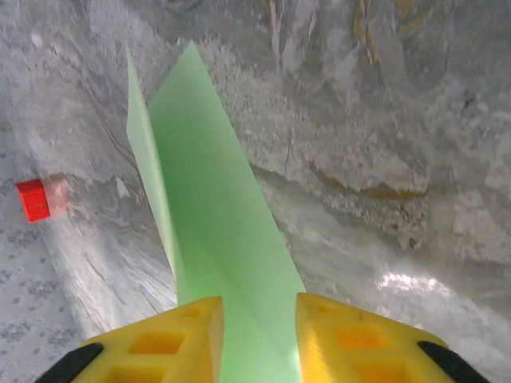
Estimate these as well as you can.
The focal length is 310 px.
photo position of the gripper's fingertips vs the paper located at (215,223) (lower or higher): Lower
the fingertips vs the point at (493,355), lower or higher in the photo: Higher
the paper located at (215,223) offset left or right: Left: 2.2cm
